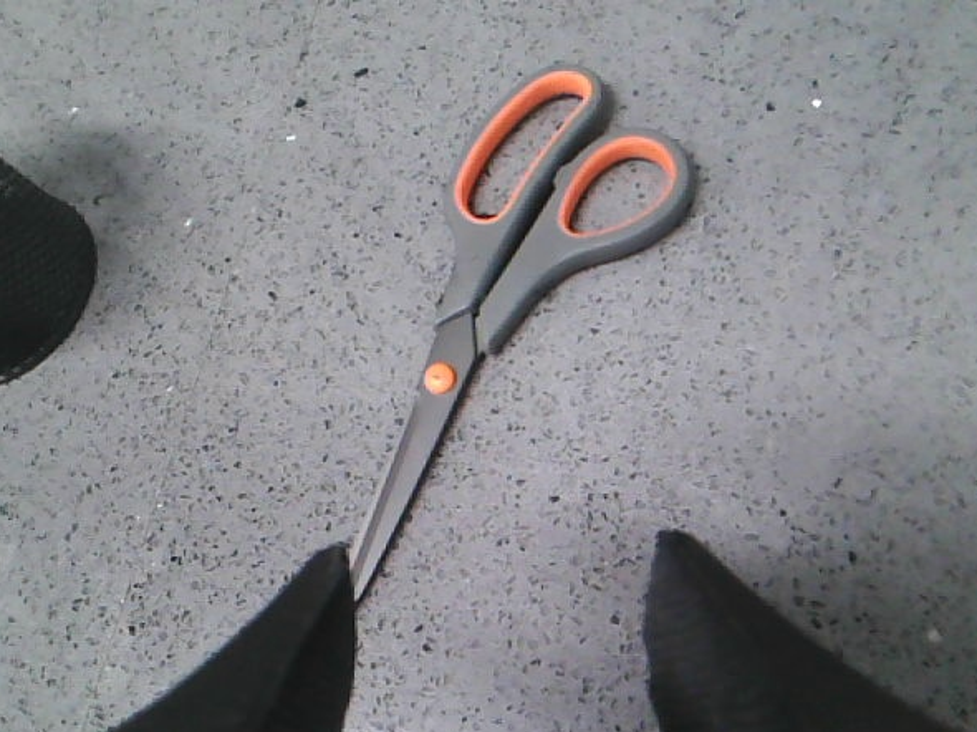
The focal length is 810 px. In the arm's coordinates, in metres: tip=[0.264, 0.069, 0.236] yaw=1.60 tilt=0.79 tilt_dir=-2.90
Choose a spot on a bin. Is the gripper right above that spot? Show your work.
Bin: pixel (19, 267)
Spot straight below the gripper: (603, 660)
Error right in the picture ≈ -0.195 m
Error up in the picture ≈ 0.139 m
Picture right, in the arm's axes = (cos(yaw), sin(yaw)) = (cos(1.60), sin(1.60)) = (-0.029, 1.000)
Picture up, in the arm's axes = (-sin(yaw), cos(yaw)) = (-1.000, -0.029)
Move = error right × picture right + error up × picture up = -0.195 × (-0.029, 1.000) + 0.139 × (-1.000, -0.029) = (-0.133, -0.199) m
Target = tip + move = (0.264, 0.069) + (-0.133, -0.199) = (0.131, -0.130) m
Length of the move = √((-0.133)² + (-0.199)²) = 0.239 m
Lined up (within 0.02 m)? 0.239 ≥ 0.02, so no
